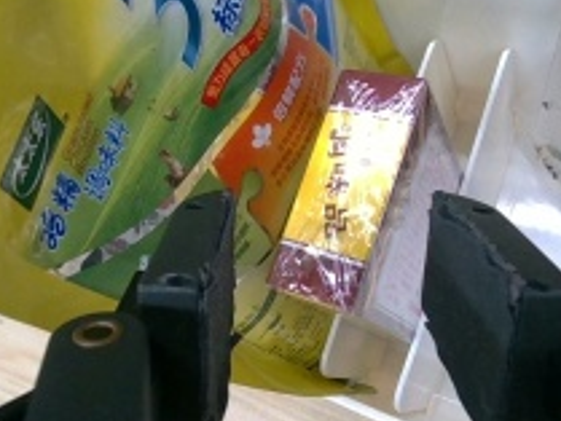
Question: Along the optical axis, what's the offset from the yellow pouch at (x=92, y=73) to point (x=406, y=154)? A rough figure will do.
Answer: 0.03 m

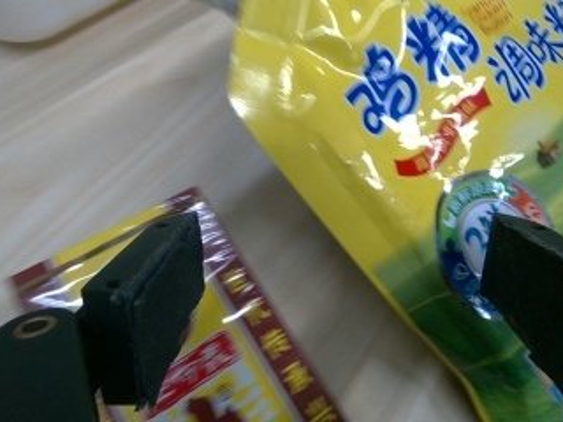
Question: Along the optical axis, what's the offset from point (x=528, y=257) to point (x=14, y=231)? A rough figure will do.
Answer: 0.08 m

